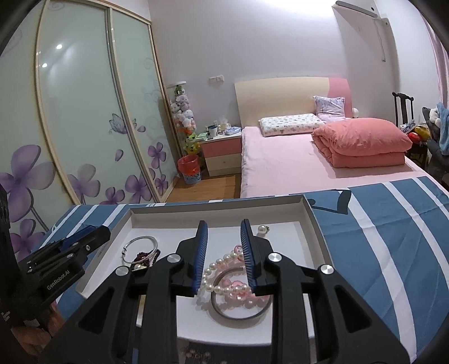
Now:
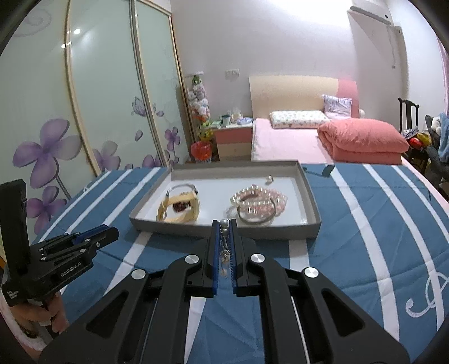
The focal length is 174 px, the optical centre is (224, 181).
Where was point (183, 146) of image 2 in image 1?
[169, 162]
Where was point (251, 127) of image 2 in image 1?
[240, 137]
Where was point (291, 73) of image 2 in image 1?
[279, 75]
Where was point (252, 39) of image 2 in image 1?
[235, 42]
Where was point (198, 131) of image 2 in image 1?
[184, 144]
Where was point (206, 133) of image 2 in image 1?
[193, 146]
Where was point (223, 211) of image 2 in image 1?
hidden
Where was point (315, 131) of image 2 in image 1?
[309, 135]
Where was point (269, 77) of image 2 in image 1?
[255, 81]
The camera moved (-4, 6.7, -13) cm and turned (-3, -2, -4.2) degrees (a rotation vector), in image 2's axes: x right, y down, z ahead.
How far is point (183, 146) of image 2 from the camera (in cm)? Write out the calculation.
Match in image 1: (169, 162)
Lens distortion: small
With the camera's turn undone = (169, 162) rotated by (3, 2, 4.2) degrees = (177, 149)
Shift in x = 177 - 183 = -6 px, too small to triangulate
Depth ≈ 213.7 cm
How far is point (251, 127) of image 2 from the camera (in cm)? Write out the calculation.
Match in image 1: (240, 137)
Lens distortion: small
With the camera's turn undone = (240, 137) rotated by (3, 2, 4.2) degrees = (250, 129)
Shift in y = 129 - 127 = 2 px, too small to triangulate
Depth ≈ 186.5 cm
